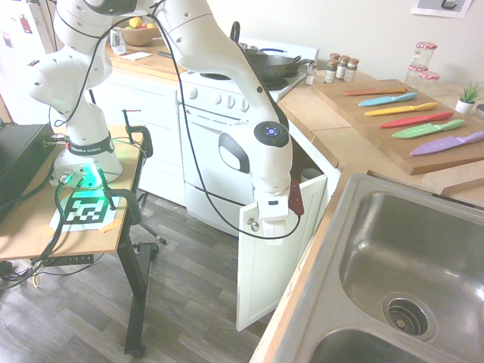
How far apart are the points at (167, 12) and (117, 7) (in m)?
0.09
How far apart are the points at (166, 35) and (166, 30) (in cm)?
0.9
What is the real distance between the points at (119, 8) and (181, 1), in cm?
11.5
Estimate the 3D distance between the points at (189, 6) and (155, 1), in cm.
6.5
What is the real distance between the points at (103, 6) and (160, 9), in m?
0.10
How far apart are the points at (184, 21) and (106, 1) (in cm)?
14.1
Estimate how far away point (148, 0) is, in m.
0.55
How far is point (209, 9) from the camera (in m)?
0.56
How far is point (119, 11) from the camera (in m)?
0.55
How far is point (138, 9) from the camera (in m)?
0.57
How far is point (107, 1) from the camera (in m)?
0.53
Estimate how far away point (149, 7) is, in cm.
55.8
